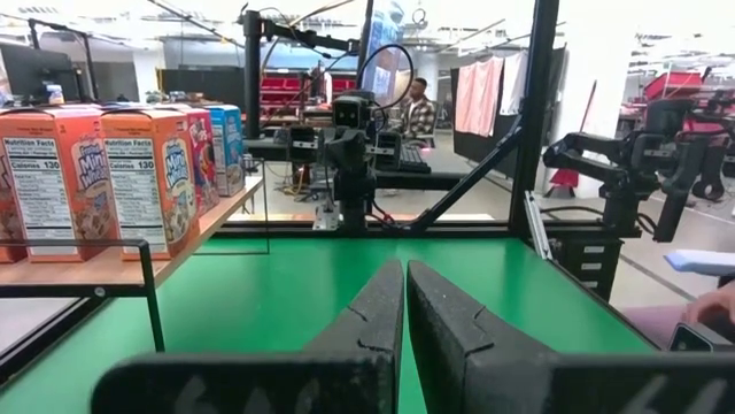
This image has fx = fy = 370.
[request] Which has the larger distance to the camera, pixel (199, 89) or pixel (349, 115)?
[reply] Pixel (199, 89) is the more distant one.
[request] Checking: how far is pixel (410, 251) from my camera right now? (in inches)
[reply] The depth is 28.5 in.
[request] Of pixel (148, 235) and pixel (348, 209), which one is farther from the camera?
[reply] I think pixel (348, 209).
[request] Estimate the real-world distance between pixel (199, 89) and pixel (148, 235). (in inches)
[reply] Roughly 217.9 in.
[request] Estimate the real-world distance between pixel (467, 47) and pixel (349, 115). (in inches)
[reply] approx 209.1 in
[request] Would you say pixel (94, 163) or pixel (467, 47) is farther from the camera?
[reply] Pixel (467, 47).
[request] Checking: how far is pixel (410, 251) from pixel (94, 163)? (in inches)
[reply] Just about 20.8 in.
